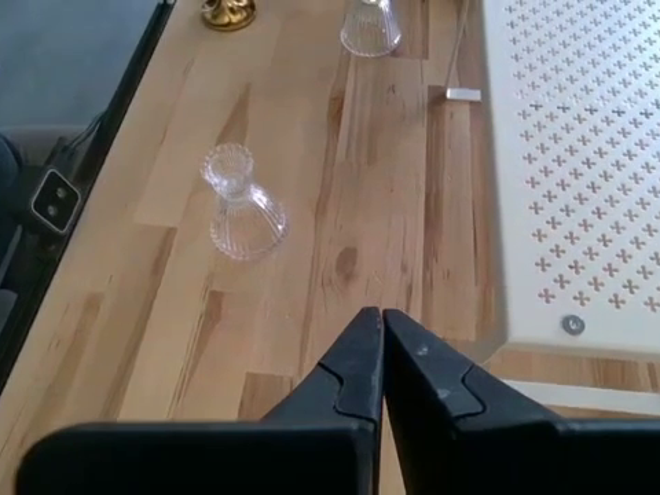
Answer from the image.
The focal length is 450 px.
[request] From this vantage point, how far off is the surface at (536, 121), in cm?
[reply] Roughly 25.2 cm.
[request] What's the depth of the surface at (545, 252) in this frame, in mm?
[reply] The surface at (545, 252) sits about 213 mm away.
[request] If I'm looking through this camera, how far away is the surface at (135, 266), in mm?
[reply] Estimated at 392 mm.
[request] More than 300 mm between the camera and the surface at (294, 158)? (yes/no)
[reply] yes
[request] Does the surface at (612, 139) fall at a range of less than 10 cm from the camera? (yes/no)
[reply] no
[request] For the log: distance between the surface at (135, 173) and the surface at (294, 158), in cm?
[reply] Roughly 15.6 cm in a straight line.
